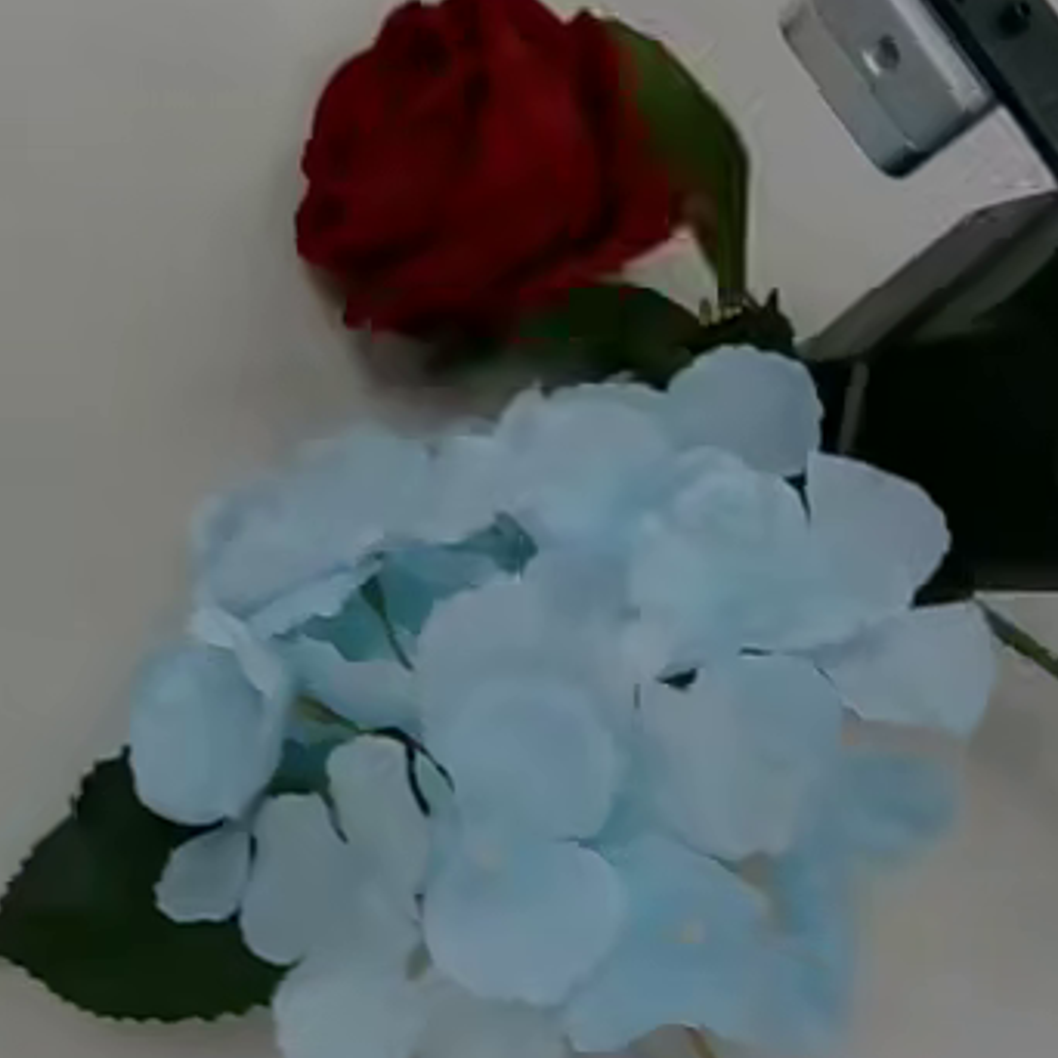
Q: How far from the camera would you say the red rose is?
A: 271 mm.
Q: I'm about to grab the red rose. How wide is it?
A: 83 mm.
